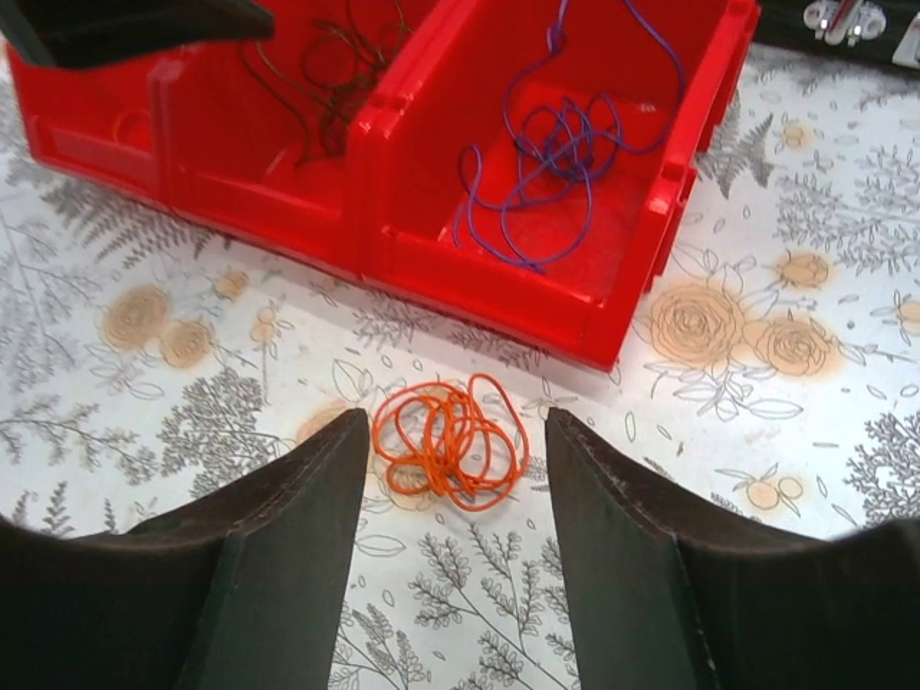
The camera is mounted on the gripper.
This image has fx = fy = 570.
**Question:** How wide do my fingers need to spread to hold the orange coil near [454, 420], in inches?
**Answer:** 2.5

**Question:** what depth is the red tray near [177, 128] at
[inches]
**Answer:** 10.7

